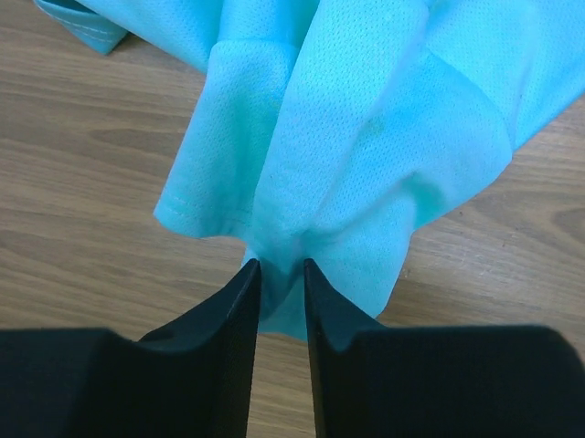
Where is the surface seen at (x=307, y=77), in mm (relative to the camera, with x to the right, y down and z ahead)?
(4, -48, 118)

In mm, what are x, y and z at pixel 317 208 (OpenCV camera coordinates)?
(8, -4, 127)

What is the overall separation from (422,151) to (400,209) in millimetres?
26

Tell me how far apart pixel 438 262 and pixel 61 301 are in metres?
0.21

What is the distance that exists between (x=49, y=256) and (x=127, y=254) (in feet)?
0.16

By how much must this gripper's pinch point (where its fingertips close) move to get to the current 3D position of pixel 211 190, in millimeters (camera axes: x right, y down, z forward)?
(-27, -32, -6)

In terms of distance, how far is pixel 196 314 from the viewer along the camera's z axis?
90 millimetres

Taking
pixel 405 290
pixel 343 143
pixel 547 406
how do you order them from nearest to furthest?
pixel 547 406, pixel 343 143, pixel 405 290

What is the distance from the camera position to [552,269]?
0.17 metres

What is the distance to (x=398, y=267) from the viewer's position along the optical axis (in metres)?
0.15

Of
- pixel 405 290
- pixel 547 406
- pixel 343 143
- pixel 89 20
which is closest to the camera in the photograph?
pixel 547 406

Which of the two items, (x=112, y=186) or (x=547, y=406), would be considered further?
(x=112, y=186)

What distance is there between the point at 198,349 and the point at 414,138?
0.11 metres

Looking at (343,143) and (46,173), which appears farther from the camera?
(46,173)

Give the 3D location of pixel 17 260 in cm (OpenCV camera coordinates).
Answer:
(-16.0, 2.3, 20.5)

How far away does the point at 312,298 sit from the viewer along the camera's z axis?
0.10 metres

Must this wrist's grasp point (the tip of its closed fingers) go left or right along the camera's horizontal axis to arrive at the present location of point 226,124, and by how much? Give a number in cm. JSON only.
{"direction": "left", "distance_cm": 2.0}

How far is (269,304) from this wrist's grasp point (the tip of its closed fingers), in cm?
1.7

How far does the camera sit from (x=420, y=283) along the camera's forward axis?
0.575 feet

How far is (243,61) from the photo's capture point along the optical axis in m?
0.13

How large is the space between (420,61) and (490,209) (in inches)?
2.95

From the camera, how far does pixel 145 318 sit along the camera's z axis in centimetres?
20.1

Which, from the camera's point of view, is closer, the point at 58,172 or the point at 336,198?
the point at 336,198

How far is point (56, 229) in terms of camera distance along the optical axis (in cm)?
19.7

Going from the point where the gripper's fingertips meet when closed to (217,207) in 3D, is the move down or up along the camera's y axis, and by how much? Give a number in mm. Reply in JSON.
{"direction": "up", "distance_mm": 25}

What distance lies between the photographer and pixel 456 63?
139 mm

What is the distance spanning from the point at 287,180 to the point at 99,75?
0.394ft
